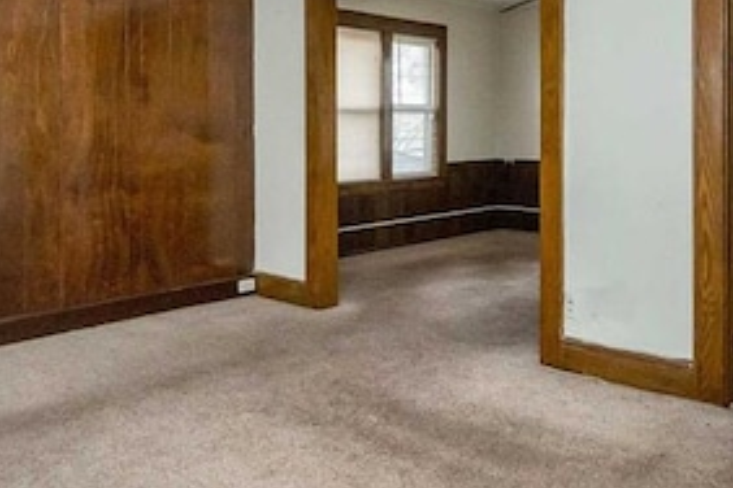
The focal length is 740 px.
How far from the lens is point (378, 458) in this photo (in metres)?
2.73

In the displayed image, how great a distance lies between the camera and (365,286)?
580cm

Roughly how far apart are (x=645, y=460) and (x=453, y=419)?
0.75m

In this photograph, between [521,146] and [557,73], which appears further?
[521,146]

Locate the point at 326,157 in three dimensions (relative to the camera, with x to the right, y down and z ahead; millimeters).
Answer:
(-276, -601, 4953)

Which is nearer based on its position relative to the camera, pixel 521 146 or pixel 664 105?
pixel 664 105

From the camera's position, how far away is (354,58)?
23.5 feet

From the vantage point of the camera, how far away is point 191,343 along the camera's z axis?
4.20 m

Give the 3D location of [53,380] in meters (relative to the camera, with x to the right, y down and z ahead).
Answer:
(-1.50, 0.64, 3.57)

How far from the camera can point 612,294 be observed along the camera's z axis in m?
3.59

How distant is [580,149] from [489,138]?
5.21m

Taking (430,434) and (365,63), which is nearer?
(430,434)

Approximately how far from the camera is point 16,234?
13.6 feet

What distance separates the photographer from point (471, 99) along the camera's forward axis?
8420 millimetres

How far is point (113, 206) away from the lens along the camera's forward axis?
14.9 ft

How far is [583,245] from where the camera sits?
12.0 feet

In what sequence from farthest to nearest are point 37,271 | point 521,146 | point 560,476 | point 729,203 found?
point 521,146, point 37,271, point 729,203, point 560,476

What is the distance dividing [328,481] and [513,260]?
183 inches

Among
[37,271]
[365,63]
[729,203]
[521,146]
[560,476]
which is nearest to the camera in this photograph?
[560,476]

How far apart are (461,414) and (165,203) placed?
2586 mm

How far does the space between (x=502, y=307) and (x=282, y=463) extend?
272cm

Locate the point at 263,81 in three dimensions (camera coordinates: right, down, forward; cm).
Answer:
(-74, -118, 522)

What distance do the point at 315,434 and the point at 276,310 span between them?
83.4 inches
